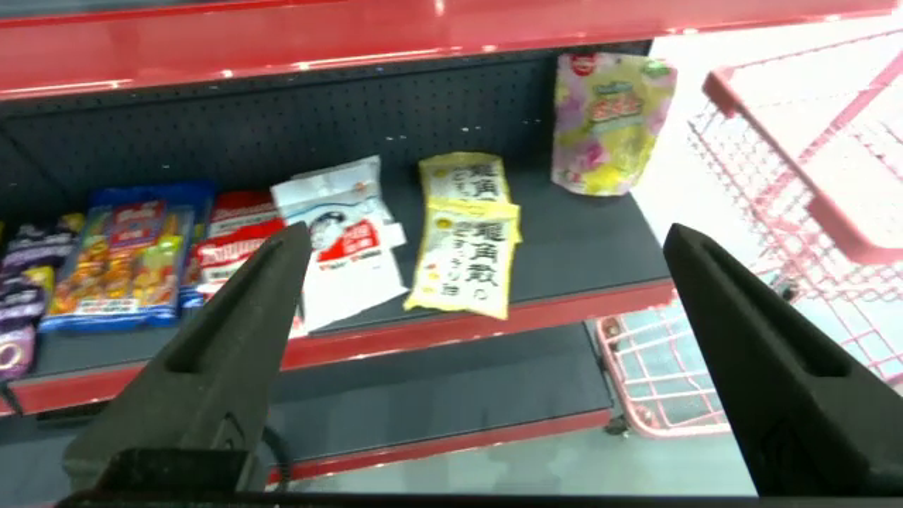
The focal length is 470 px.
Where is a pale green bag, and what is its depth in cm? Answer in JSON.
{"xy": [608, 120], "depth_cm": 66.5}
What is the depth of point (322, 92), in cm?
64.8
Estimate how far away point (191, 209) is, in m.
0.677
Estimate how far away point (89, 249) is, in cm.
63.7
